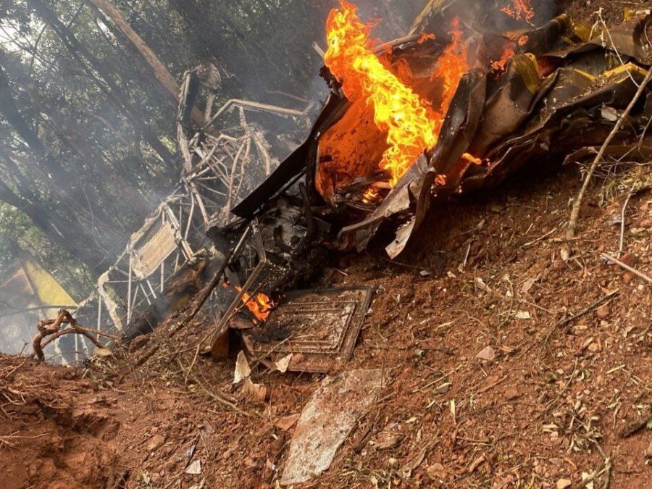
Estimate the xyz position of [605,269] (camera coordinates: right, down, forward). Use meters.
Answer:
(2.14, 0.19, 3.72)

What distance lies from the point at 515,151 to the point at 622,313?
6.35 feet

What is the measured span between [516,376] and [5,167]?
21.2m

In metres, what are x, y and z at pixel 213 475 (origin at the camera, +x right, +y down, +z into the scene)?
(-1.06, 2.18, 4.37)

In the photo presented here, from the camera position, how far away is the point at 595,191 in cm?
441

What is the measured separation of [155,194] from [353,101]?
16825mm

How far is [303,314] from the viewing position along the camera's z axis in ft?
18.3

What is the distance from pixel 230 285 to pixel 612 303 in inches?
184

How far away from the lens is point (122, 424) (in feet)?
18.2

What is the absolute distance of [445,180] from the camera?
4986mm

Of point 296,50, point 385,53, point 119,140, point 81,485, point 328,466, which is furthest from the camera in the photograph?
point 119,140

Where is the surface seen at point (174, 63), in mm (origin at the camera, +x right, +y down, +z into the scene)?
(-6578, -7837, 19981)

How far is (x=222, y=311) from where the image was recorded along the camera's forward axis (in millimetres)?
6535

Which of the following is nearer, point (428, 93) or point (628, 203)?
point (628, 203)

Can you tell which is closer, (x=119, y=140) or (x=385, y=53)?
(x=385, y=53)

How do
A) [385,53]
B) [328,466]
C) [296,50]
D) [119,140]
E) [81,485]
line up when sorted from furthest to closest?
[119,140] > [296,50] > [385,53] > [81,485] > [328,466]

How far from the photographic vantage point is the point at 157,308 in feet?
29.1

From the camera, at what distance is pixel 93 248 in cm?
1796

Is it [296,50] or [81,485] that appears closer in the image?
[81,485]

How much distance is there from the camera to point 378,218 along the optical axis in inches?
206

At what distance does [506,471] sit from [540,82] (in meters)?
3.72

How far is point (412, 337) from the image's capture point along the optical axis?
4.46 meters

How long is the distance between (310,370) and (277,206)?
7.85 ft
